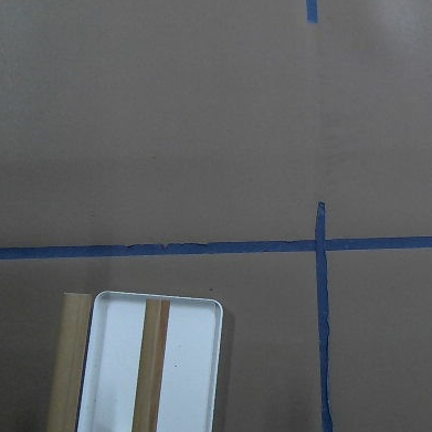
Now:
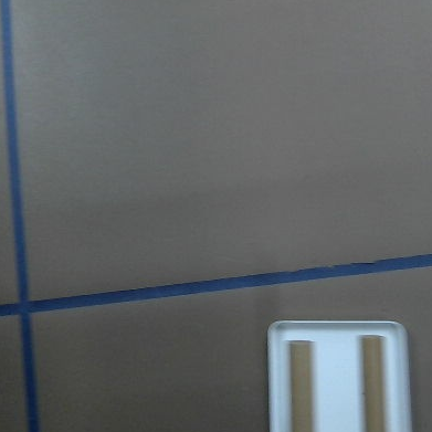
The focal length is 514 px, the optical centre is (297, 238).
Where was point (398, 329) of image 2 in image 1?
[217, 308]
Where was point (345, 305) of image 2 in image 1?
[173, 281]
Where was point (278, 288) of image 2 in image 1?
[111, 260]
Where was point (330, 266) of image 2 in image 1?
[164, 244]
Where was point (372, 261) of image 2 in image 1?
[205, 242]
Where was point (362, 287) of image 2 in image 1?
[192, 266]
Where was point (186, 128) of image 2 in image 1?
[43, 97]
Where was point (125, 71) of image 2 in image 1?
out of view
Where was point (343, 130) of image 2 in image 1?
[193, 118]
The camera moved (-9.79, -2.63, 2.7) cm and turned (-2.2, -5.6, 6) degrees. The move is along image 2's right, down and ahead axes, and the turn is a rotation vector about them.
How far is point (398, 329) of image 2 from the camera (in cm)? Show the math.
Match in image 1: (217, 308)
Lens distortion: small
Without the rotation = (217, 308) rotated by (2.2, 5.6, -6) degrees = (275, 293)
Parallax in x = 275 − 398 = -123 px
Pixels from centre = 275 − 297 = -22 px
Depth = (focal length × move right − pixels from centre × move ahead) ÷ parallax = (514 × (-9.79) − (-22) × 2.7) ÷ (-123) = (-5032.06 − (-59.4)) ÷ (-123) = -4972.66 ÷ (-123) = 40.4 cm
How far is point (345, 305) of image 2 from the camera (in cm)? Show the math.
Match in image 1: (173, 281)
Lens distortion: small
Without the rotation = (173, 281) rotated by (2.2, 5.6, -6) degrees = (229, 270)
Parallax in x = 229 − 345 = -116 px
Pixels from centre = 229 − 297 = -68 px
Depth = (focal length × move right − pixels from centre × move ahead) ÷ parallax = (514 × (-9.79) − (-68) × 2.7) ÷ (-116) = (-5032.06 − (-183.6)) ÷ (-116) = -4848.46 ÷ (-116) = 41.8 cm
